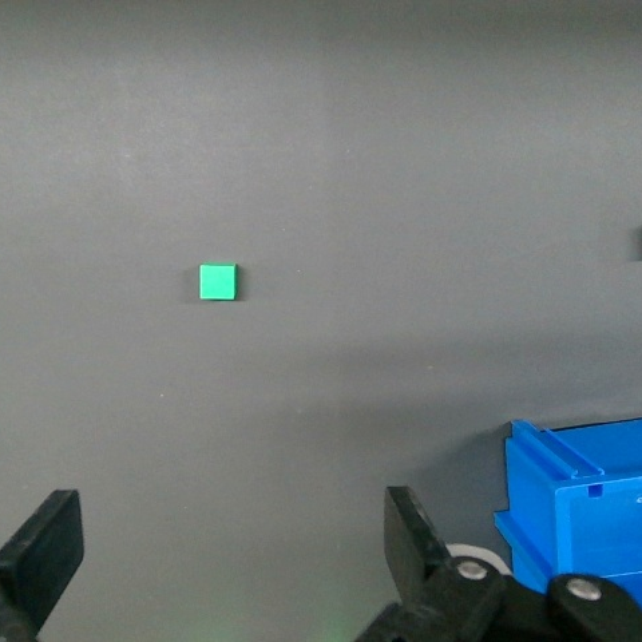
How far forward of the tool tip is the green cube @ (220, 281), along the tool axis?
Roughly 39 cm.

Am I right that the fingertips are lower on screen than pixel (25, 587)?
No.

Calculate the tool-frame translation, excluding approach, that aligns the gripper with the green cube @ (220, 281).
Left by 4 cm, then up by 8 cm.

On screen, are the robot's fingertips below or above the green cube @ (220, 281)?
Below.

